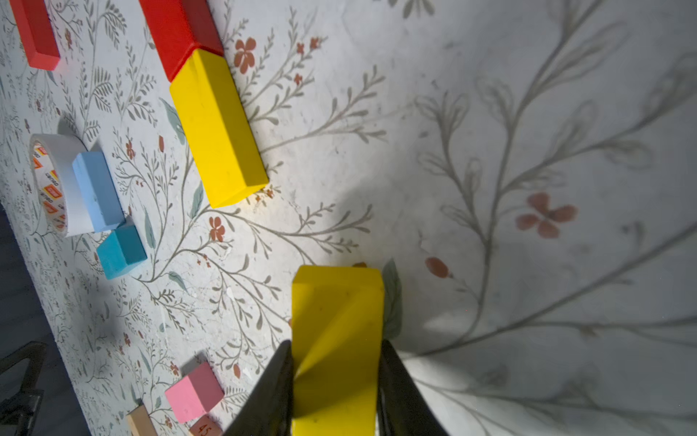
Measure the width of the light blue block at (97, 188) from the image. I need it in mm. 28
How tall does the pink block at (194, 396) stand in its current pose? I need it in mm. 15
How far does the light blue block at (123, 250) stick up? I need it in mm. 15
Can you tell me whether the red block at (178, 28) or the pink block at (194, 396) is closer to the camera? red block
